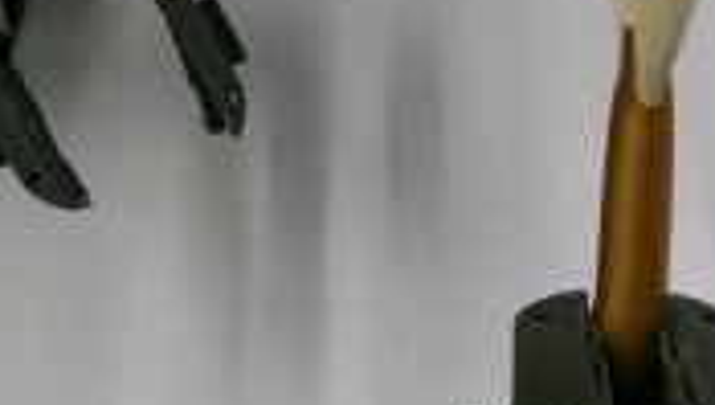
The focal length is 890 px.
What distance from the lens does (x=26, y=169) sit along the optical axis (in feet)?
0.82

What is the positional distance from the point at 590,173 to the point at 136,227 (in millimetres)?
166

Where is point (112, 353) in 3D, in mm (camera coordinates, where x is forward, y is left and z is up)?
(319, 81, -52)

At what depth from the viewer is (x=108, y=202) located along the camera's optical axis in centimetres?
35.6

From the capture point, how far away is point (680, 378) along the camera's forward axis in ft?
0.28

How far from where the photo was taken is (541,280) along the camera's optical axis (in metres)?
0.28

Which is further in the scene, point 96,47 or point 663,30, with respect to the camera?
point 96,47

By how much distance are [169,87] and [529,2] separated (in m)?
0.15

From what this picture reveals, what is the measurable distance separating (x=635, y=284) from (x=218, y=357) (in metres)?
0.23

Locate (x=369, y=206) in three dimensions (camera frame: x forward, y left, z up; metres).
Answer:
(0.320, -0.006, -0.002)

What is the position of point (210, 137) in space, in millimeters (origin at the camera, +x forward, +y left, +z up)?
(359, 53, 24)

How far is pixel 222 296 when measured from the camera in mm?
318

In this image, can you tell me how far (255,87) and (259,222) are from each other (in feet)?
0.20

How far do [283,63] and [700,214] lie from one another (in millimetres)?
175

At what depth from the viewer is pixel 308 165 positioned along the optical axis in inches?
13.31

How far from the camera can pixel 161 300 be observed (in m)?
0.33

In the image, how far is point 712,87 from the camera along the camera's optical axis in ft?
1.00

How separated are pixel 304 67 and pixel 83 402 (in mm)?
149

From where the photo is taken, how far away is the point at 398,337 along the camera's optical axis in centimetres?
28.9
